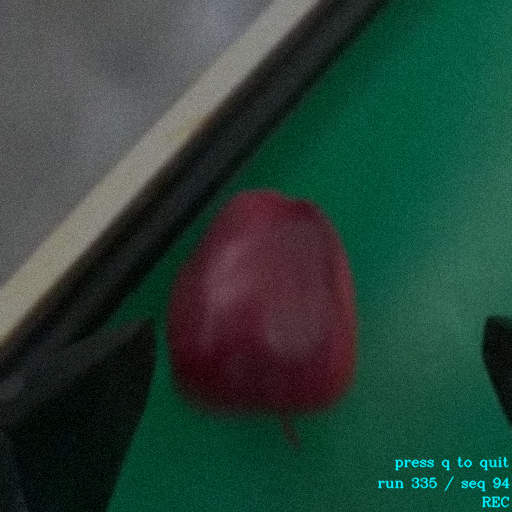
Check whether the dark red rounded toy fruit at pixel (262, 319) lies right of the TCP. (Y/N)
N.
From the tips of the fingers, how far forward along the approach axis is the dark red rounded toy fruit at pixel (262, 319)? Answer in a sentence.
Along the tool axis, the dark red rounded toy fruit at pixel (262, 319) sits beyond the tool tip by 19 millimetres.
